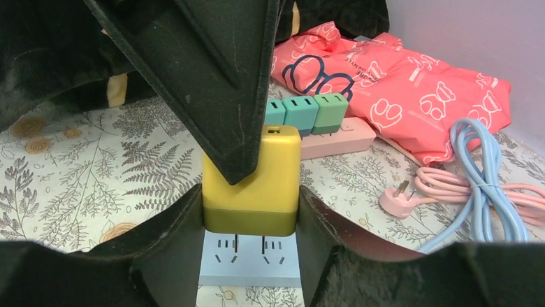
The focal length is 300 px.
[request] A tool is carried from the yellow plug straight over to the pink power strip. Does it head left or right in the picture? Format: JSON
[reply] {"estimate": "right"}
[request] If this photo were printed on thin paper and held up to a light, would the pink power strip look to the left or right of the yellow plug when seen from the front? Format: JSON
[reply] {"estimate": "right"}
[request] In a re-render with exponential distance fog, which would show stronger contrast, the pink power strip or the yellow plug? Format: JSON
[reply] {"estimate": "the yellow plug"}
